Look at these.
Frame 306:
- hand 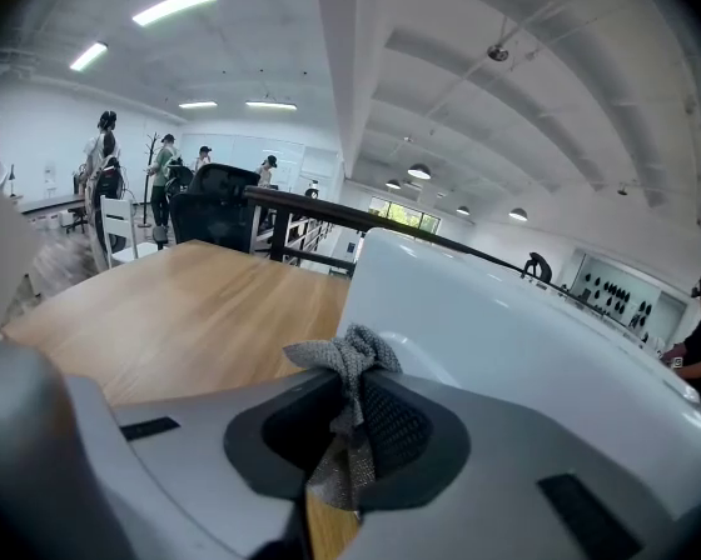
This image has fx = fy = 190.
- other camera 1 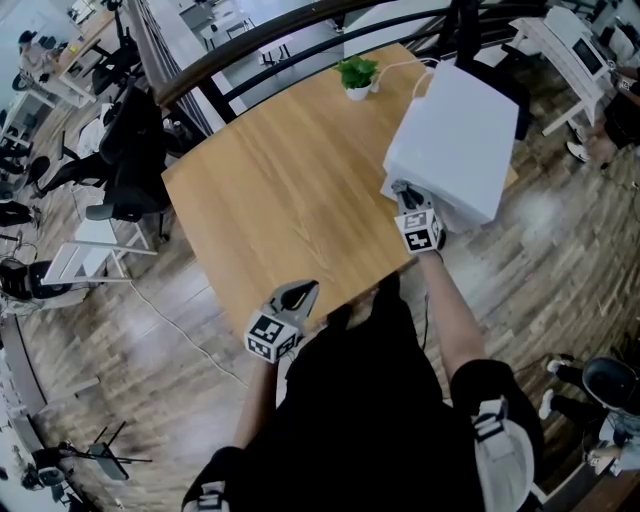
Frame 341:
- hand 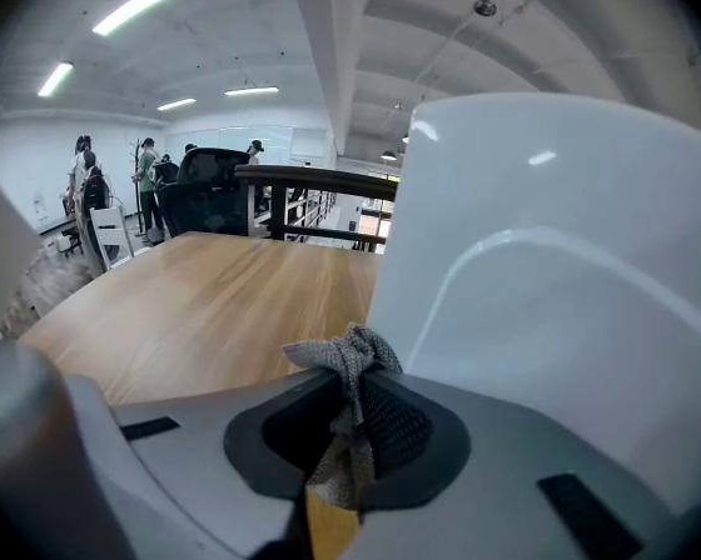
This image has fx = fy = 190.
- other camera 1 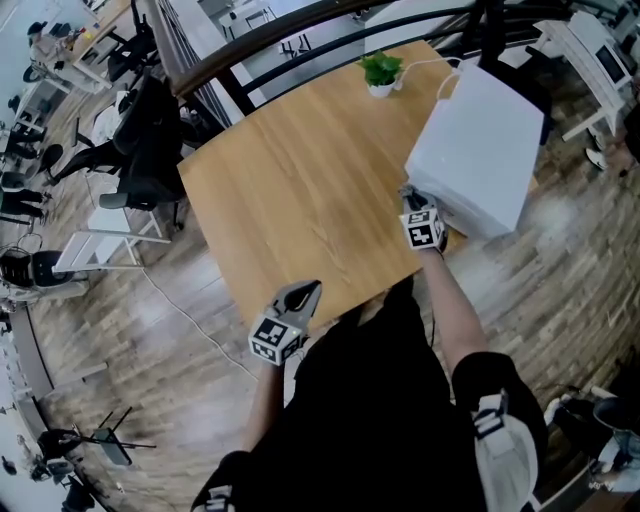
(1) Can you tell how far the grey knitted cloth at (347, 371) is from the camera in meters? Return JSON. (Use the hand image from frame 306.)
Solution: {"answer_m": 0.083}
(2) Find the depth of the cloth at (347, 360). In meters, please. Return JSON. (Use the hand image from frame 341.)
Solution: {"answer_m": 0.084}
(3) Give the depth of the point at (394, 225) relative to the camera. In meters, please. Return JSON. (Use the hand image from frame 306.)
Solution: {"answer_m": 0.774}
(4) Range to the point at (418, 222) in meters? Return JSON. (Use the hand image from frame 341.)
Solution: {"answer_m": 0.075}
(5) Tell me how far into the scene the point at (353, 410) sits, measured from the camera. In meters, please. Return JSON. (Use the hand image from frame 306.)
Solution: {"answer_m": 0.080}
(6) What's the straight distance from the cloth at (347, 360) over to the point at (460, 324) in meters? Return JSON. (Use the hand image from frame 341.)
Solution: {"answer_m": 0.051}
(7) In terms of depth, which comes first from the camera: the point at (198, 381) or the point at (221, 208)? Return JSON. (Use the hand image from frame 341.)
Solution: {"answer": "point at (198, 381)"}
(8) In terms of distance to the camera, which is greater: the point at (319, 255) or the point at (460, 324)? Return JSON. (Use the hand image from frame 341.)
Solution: {"answer": "point at (319, 255)"}
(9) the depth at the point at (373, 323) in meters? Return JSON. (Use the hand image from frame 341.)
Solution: {"answer_m": 0.101}
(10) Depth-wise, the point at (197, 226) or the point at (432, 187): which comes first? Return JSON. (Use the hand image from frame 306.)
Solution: {"answer": "point at (197, 226)"}
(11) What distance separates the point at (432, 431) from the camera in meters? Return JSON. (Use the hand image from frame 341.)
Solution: {"answer_m": 0.041}
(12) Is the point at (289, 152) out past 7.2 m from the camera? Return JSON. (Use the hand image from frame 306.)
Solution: {"answer": false}
